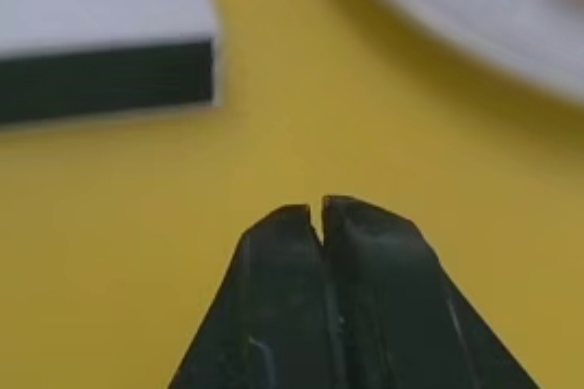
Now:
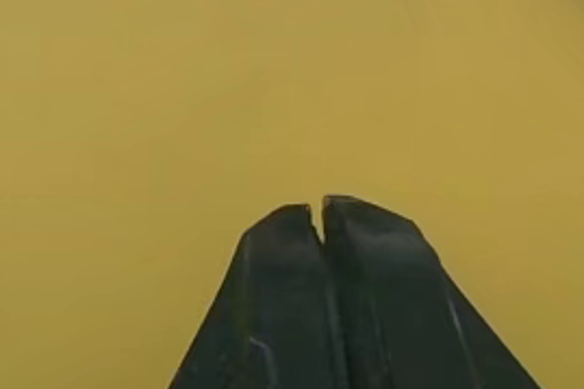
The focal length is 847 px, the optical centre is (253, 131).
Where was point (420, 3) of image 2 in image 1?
[244, 77]
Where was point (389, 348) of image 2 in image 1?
on the gripper
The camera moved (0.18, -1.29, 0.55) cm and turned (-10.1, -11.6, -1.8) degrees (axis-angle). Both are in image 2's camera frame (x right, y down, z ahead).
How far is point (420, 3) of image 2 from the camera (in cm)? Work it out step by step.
In image 1: (244, 77)
Lens distortion: small
Without the rotation = (244, 77) rotated by (10.1, 11.6, 1.8) degrees = (424, -77)
Disparity in y = -77 - 3 = -80 px
Pixels from centre = -77 - 131 = -208 px
Depth = (focal length · move down - pixels from centre · move ahead) / disparity = (847 · (-1.29) - (-208) · 0.55) / (-80) = (-1092.63 - (-114.4)) / (-80) = -978.23 / (-80) = 12.2 cm
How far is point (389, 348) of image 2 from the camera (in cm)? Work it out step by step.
In image 1: it moves with the camera, so can't triangulate
Estimated depth ≈ 6.7 cm
